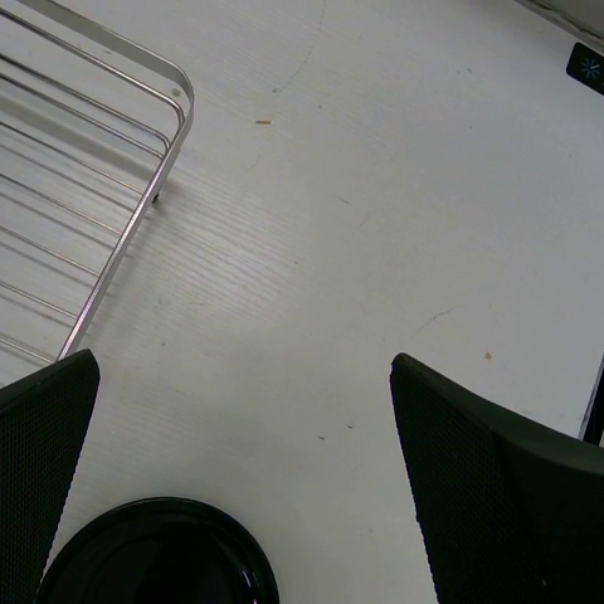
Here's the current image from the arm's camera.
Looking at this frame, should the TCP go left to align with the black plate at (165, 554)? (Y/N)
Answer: Y.
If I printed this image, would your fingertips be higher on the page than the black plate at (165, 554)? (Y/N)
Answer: Y.
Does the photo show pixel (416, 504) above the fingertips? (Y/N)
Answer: N.
